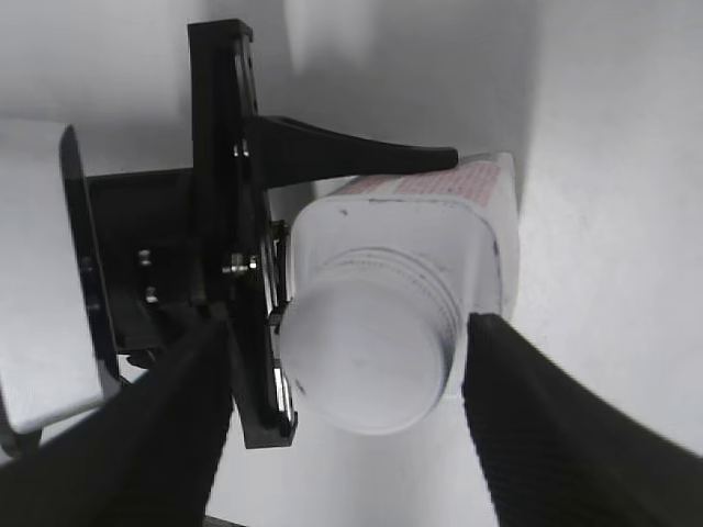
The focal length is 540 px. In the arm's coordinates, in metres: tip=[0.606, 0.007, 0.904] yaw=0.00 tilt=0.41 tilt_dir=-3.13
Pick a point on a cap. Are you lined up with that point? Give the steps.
Cap: at (368, 358)
Going straight down, the gripper lands at: (349, 355)
Gap right in the image ≈ 0.004 m
Gap up in the image ≈ 0.000 m
Image right, in the arm's axes = (cos(yaw), sin(yaw)) = (cos(0.00), sin(0.00)) = (1.000, 0.000)
Image up, in the arm's axes = (-sin(yaw), cos(yaw)) = (0.000, 1.000)
Move = gap right × image right + gap up × image up = 0.004 × (1.000, 0.000) + 0.000 × (0.000, 1.000) = (0.004, 0.000) m
New position = tip + move = (0.606, 0.007) + (0.004, 0.000) = (0.610, 0.007) m
Distance to move = √(0.004² + 0.000²) = 0.004 m
Lined up (within 0.02 m)? 0.004 < 0.02, so yes
